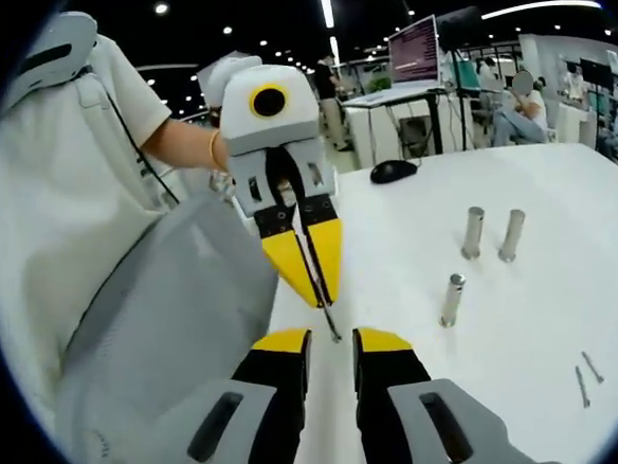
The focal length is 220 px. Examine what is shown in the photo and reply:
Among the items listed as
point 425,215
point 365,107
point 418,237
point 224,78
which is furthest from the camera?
point 365,107

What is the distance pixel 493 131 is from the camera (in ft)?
4.67

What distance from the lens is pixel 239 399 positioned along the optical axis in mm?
53

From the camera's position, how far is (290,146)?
171 mm

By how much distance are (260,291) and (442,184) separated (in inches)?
14.93

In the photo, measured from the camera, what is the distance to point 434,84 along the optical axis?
1.534 feet

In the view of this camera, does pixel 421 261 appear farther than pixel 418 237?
No

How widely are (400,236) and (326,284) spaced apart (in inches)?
8.47

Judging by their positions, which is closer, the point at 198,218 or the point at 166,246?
the point at 166,246

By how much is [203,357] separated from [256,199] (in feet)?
0.60

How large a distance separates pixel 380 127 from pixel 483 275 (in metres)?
1.94

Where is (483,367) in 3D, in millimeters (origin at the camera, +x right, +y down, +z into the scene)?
(147, 118, 122)

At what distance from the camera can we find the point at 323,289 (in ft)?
0.41

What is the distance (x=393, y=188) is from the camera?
16.68 inches

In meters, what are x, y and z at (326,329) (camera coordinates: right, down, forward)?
(0.017, 0.102, 0.219)

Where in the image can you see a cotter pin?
(330, 320)

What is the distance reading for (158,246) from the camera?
21.4 centimetres

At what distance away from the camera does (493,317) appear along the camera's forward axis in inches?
6.00
